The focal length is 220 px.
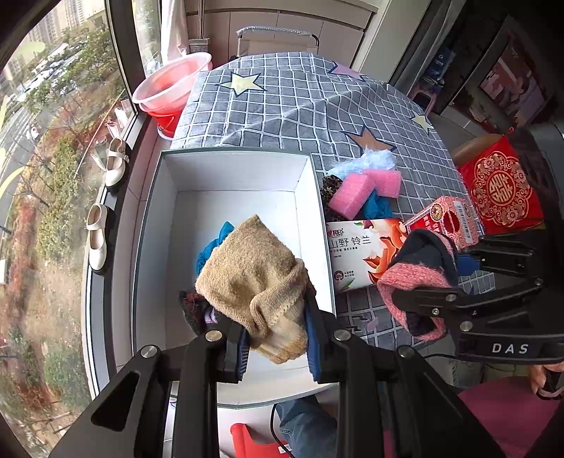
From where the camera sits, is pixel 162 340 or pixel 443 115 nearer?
pixel 162 340

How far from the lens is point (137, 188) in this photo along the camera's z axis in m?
0.828

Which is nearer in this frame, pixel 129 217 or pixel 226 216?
pixel 226 216

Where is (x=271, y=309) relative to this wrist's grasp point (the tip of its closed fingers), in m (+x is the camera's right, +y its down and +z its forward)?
(-0.002, -0.006, -0.043)

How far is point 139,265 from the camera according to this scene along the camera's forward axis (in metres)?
0.189

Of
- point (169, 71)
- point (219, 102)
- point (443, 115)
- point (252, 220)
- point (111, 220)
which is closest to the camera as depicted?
point (252, 220)

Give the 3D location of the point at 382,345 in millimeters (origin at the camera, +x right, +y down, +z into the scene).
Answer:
(166, 164, 281)

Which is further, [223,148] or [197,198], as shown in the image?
[197,198]

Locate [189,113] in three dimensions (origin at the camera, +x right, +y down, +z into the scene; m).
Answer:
(-0.195, -0.283, 0.396)

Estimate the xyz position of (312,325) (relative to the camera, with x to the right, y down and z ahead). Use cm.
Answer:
(1.5, 3.6, 8.5)

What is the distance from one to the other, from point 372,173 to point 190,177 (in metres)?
0.288

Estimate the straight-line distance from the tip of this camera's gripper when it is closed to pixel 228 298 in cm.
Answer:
4.8

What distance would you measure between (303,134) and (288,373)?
431mm

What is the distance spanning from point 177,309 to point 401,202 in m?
0.448

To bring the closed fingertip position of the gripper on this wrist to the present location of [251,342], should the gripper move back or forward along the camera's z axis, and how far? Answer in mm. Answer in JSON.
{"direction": "back", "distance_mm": 41}

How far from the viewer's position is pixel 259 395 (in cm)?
17.6

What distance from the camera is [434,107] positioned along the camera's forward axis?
153.8 centimetres

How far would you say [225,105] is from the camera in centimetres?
41.2

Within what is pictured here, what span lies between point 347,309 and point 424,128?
26.23 inches

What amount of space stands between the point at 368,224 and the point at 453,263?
7.07 inches

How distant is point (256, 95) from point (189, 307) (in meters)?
0.483

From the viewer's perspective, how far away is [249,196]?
0.339 meters

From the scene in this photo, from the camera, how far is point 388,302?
14.0 centimetres

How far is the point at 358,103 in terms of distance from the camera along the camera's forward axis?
0.477m

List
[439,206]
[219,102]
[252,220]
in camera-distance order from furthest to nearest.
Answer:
1. [219,102]
2. [439,206]
3. [252,220]

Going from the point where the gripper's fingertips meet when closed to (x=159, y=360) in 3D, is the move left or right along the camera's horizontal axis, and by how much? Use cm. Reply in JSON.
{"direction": "left", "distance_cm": 4.3}

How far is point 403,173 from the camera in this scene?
16.72 inches
